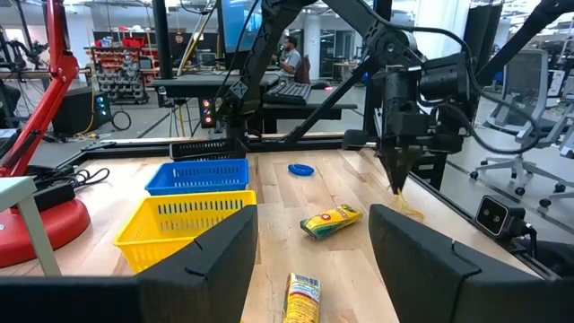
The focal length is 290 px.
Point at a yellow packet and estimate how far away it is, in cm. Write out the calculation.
Pixel: (303, 286)
Opposite edges: (285, 297), (319, 300)
Size in pixels = sqrt((319 - 285)^2 + (300 - 297)^2) = 34 px
Actual size ≈ 3.2 cm
Depth = focal length * actual size / size in pixels = 290 * 3.2 / 34 = 27.3 cm
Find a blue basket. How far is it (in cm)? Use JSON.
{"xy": [182, 178], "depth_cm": 53.2}
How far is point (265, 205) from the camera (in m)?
0.496
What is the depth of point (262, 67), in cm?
65.1
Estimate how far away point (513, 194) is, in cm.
233.6
